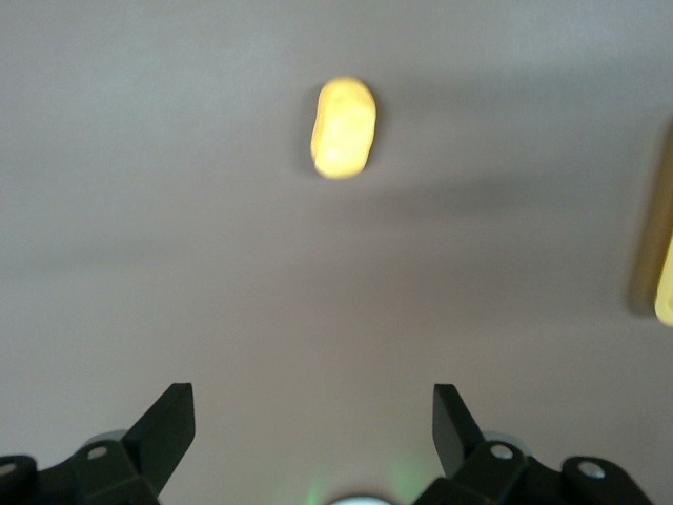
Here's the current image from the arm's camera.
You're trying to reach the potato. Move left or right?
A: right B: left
A
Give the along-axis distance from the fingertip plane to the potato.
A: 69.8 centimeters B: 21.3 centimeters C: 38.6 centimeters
B
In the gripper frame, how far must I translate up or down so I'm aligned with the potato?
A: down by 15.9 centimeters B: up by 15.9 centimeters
B
